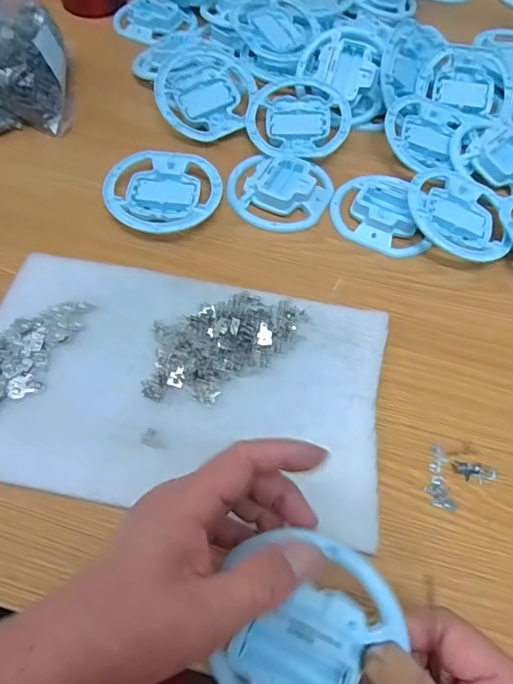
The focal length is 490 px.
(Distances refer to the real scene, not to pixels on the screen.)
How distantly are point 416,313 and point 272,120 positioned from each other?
0.26 metres

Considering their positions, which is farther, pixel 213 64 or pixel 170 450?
pixel 213 64

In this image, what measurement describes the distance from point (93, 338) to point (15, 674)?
0.23 metres

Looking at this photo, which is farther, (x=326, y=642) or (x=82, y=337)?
(x=82, y=337)

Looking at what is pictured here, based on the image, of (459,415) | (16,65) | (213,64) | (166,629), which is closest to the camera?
(166,629)

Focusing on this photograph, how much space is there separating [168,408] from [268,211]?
221 millimetres

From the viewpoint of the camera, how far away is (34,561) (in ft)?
1.01

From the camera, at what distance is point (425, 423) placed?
0.37m

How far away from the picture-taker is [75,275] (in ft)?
1.32

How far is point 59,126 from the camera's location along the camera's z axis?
517 mm

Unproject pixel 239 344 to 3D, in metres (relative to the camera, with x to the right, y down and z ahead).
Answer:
(-0.013, 0.002, 0.375)

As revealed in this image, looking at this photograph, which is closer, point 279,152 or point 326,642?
point 326,642

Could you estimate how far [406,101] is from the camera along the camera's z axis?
52.8cm

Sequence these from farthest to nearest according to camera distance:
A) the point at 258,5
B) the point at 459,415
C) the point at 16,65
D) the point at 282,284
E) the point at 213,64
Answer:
1. the point at 258,5
2. the point at 213,64
3. the point at 16,65
4. the point at 282,284
5. the point at 459,415

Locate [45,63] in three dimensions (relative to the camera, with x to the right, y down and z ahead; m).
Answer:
(-0.214, -0.283, 0.499)

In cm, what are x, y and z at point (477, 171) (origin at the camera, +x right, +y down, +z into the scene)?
(22.3, -17.2, 49.7)

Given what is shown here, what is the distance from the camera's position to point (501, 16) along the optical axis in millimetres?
732

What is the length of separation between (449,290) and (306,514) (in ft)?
0.86

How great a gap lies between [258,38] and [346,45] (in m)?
0.12

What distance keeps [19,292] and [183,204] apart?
0.529ft

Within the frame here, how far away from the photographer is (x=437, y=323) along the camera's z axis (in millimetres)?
416

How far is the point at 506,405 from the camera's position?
1.229 feet

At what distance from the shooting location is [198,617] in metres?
0.19
